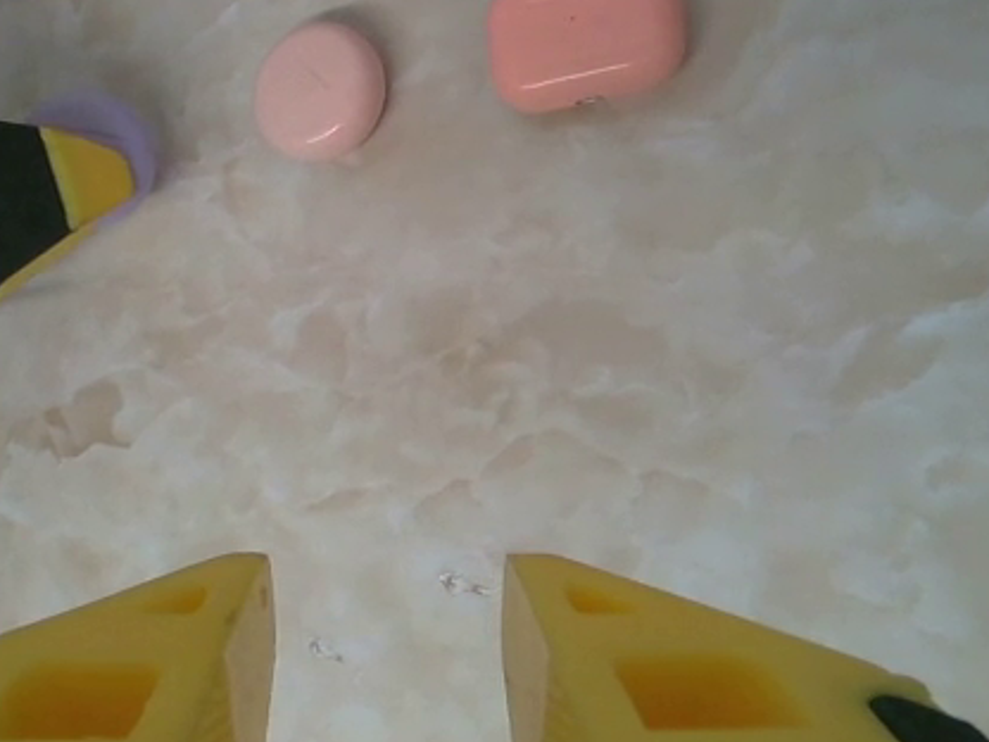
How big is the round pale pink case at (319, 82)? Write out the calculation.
Real size ≈ 4.8 cm
Opposite edges: (319, 22), (319, 160)
Size in pixels = 160 - 22 = 138 px
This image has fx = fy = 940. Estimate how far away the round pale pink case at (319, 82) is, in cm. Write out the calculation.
Depth = focal length * real size / size in pixels = 940 * 4.8 / 138 = 32.7 cm
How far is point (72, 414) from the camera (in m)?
0.36
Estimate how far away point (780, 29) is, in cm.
27.3
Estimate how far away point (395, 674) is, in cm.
28.6
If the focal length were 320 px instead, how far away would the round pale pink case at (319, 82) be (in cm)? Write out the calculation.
Depth = focal length * real size / size in pixels = 320 * 4.8 / 138 = 11.1 cm
